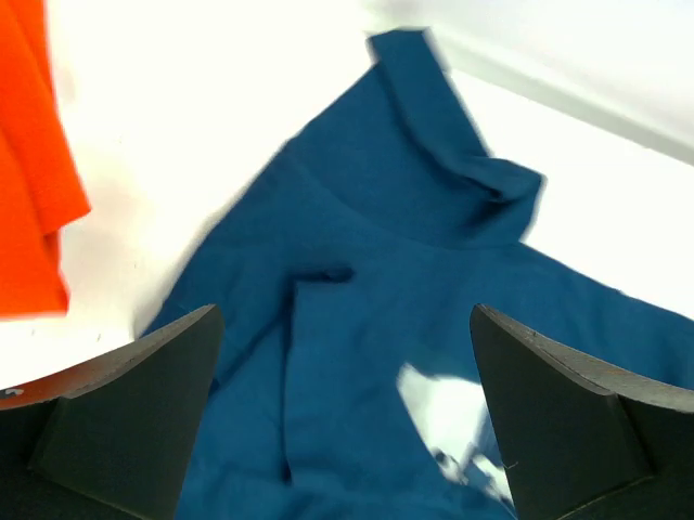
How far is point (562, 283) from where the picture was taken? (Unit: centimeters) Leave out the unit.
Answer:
37.7
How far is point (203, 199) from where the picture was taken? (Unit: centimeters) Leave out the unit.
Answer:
25.8
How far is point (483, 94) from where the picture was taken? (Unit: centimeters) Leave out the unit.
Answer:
35.3
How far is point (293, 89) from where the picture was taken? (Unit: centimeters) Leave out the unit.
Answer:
28.1
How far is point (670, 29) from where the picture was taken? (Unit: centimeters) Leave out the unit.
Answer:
30.2
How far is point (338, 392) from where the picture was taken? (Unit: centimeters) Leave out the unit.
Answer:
28.9
